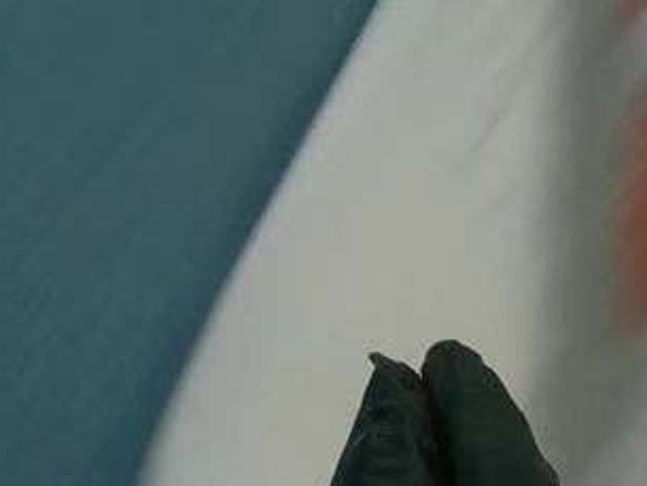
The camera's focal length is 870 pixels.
(1) From the camera, how far is the spot at [482, 431]? No need to be exact.
Solution: 8 cm
(2) If I'm looking through this camera, how far away is the spot at [412, 389]? No need to be exact.
Solution: 9 cm
(3) How far is the spot at [522, 444] from me, looking through this camera? No need to be exact.
Solution: 8 cm
(4) camera to the spot at [397, 434] distance pls
No need to be exact.
Solution: 8 cm
